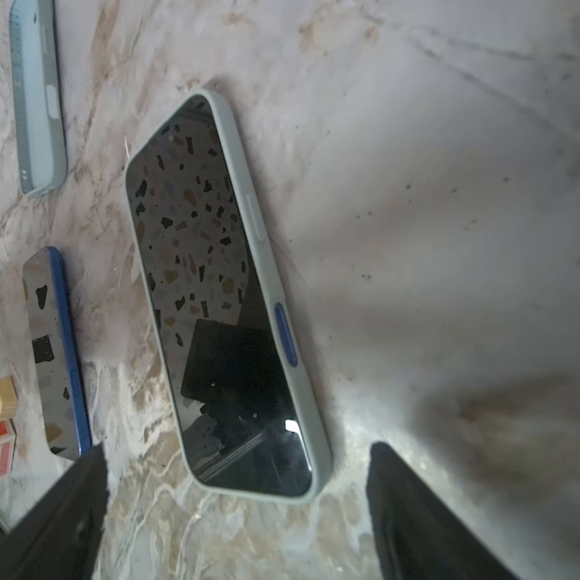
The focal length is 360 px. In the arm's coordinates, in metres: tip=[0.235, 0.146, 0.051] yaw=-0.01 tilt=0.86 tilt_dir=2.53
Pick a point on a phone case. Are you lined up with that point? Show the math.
Phone case: at (310, 424)
Where the gripper would land if lowered vertically: (304, 423)
Offset right in the image ≈ 0.001 m
Offset up in the image ≈ -0.002 m
Image right, in the arm's axes = (cos(yaw), sin(yaw)) = (cos(-0.01), sin(-0.01)) = (1.000, -0.010)
Image up, in the arm's axes = (-sin(yaw), cos(yaw)) = (0.010, 1.000)
Move = offset right × image right + offset up × image up = 0.001 × (1.000, -0.010) + (-0.002) × (0.010, 1.000) = (0.001, -0.002) m
New position = tip + move = (0.235, 0.146) + (0.001, -0.002) = (0.236, 0.144) m
Length of the move = √(0.001² + (-0.002)²) = 0.002 m
Lined up (within 0.02 m)? 0.002 < 0.02, so yes
